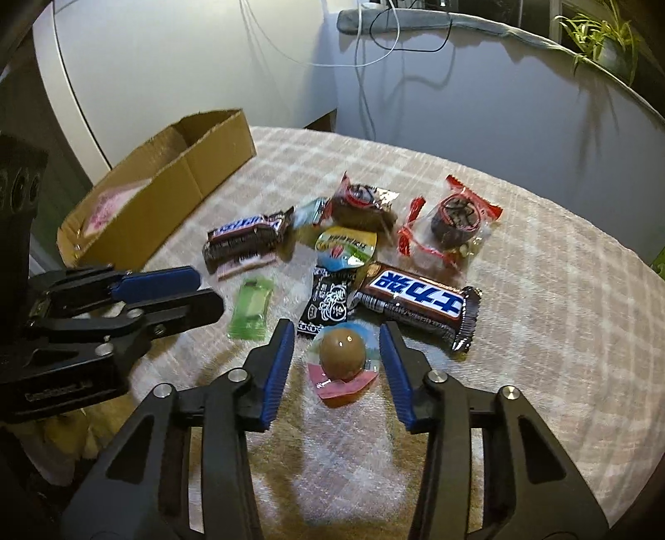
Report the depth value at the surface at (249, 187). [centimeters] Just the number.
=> 25.3
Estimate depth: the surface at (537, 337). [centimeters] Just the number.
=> 12.5
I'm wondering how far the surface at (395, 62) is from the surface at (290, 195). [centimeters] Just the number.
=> 54.8
